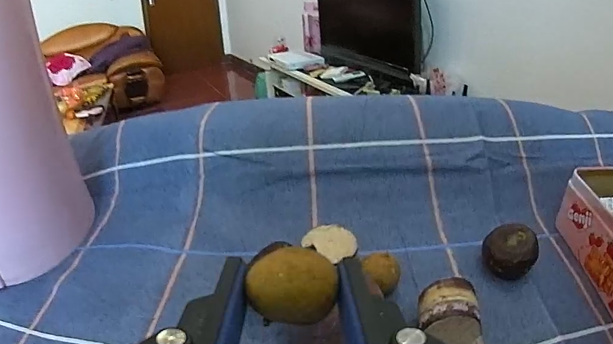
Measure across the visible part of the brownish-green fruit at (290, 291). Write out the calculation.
Actual size ≈ 2.3 cm
Edge pixels: (287, 323), (295, 247)
Size in pixels = √((295 − 287)² + (323 − 247)²) = 76 px
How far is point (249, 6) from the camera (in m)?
3.290
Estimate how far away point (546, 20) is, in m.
0.965
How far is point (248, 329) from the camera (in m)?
0.189
